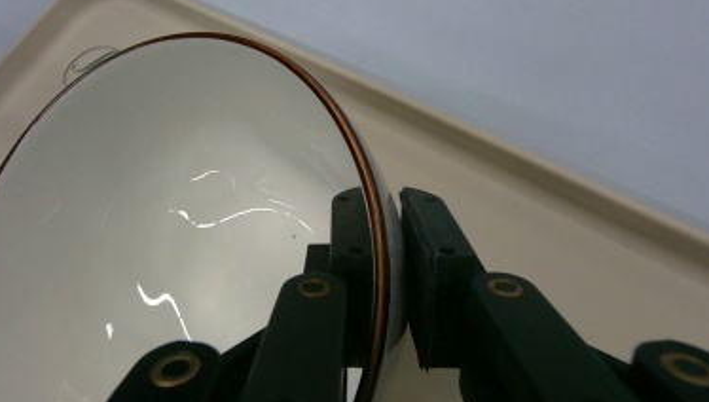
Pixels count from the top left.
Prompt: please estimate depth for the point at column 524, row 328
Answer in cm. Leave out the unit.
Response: 6.1

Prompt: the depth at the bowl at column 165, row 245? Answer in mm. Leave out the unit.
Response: 151

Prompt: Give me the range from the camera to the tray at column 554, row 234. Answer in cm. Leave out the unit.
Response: 12.8

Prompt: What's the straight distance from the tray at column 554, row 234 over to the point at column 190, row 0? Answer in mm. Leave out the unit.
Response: 196

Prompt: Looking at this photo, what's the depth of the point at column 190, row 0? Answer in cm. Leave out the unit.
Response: 20.2

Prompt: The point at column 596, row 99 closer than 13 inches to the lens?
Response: Yes

